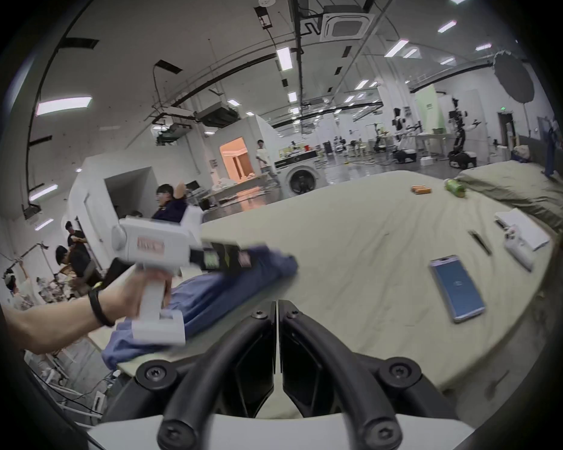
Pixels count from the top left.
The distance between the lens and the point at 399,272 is 29.5 centimetres.
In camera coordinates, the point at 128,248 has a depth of 16.6 centimetres.
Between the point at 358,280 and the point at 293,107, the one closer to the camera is the point at 358,280.
